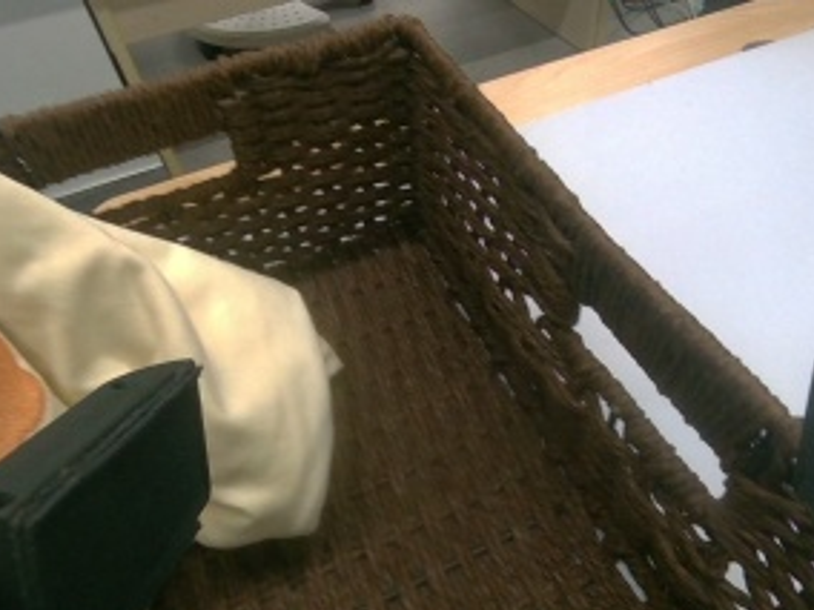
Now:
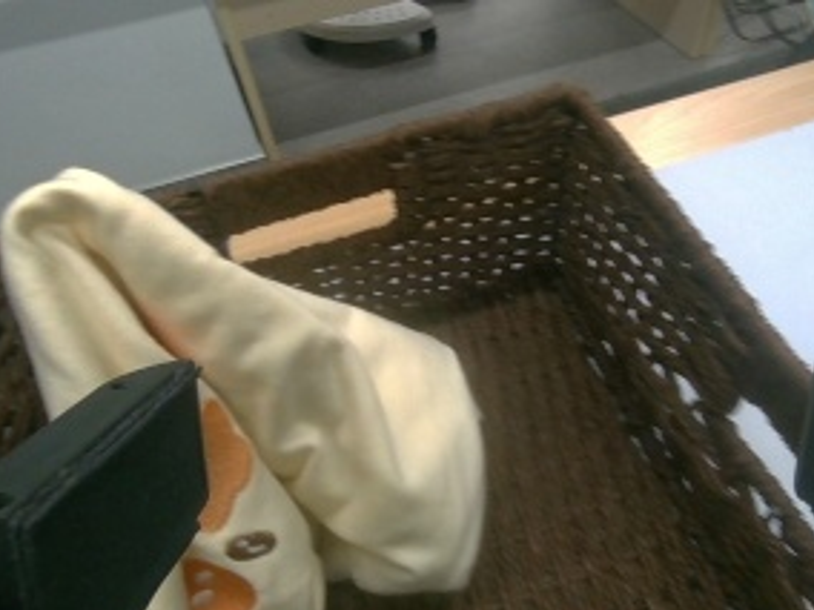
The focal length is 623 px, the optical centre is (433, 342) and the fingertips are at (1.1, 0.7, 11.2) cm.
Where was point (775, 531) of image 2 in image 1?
[619, 432]
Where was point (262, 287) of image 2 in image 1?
[32, 199]
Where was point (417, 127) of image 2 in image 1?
[241, 60]
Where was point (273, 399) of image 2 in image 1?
[62, 328]
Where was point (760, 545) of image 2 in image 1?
[609, 451]
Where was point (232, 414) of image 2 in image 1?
[14, 346]
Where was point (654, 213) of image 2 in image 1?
[483, 127]
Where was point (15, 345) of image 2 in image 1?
out of view
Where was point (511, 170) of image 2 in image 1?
[354, 110]
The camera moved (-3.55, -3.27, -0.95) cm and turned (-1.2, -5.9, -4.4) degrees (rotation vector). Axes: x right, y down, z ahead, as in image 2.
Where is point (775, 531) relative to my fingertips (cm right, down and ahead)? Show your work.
In image 1: (619, 432)
Lens distortion: small
Without the rotation = (619, 432) rotated by (1.2, 5.9, 4.4) degrees = (683, 439)
Shift in x = 683 − 775 = -92 px
Pixels from centre = 683 − 433 = 250 px
Depth = (focal length × move right − pixels from centre × move ahead) / shift = (623 × (-3.55) − 250 × (-0.95)) / (-92) = (-2211.65 − (-237.5)) / (-92) = -1974.15 / (-92) = 21.5 cm
Right of the camera ≈ 12.0 cm
Down from the camera ≈ 6.6 cm
Offset = (right, down, depth) − fingertips = (12.0, 6.6, 21.5) − (1.1, 0.7, 11.2) = (10.9, 5.9, 10.3) cm
Between the fingers? no
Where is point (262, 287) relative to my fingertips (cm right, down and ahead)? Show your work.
In image 1: (32, 199)
Lens distortion: small
Without the rotation = (32, 199) rotated by (1.2, 5.9, 4.4) degrees = (127, 167)
Shift in x = 127 − 262 = -135 px
Pixels from centre = 127 − 433 = -306 px
Depth = (focal length × move right − pixels from centre × move ahead) / shift = (623 × (-3.55) − (-306) × (-0.95)) / (-135) = (-2211.65 − 290.7) / (-135) = -2502.35 / (-135) = 18.5 cm
Right of the camera = (x − centre x) × depth / focal length = (262 − 433) × 18.5 / 623 = -5.1 cm
Down from the camera = (y − centre y) × depth / focal length = (287 − 342) × 18.5 / 623 = -1.6 cm
Offset = (right, down, depth) − fingertips = (-5.1, -1.6, 18.5) − (1.1, 0.7, 11.2) = (-6.2, -2.3, 7.3) cm
Between the fingers? no
